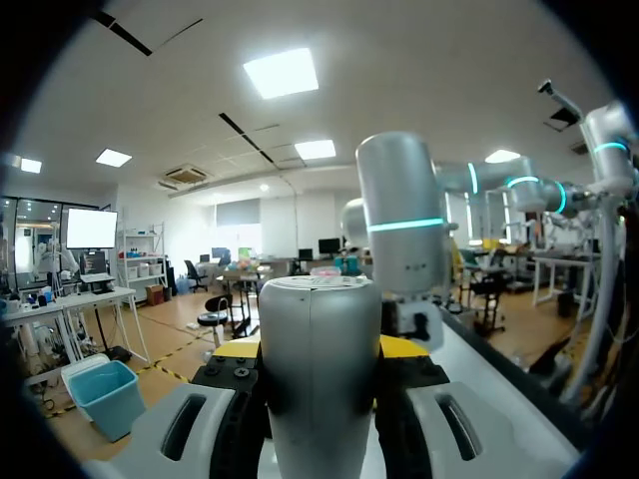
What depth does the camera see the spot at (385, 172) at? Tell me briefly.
About 21 centimeters.
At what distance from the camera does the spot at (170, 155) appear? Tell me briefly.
Estimated at 245 centimeters.
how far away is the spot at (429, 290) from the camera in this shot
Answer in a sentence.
It's 22 centimeters away.
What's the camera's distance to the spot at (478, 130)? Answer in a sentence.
I'd estimate 217 centimeters.
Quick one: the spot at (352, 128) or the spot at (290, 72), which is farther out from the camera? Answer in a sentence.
That's the spot at (352, 128).
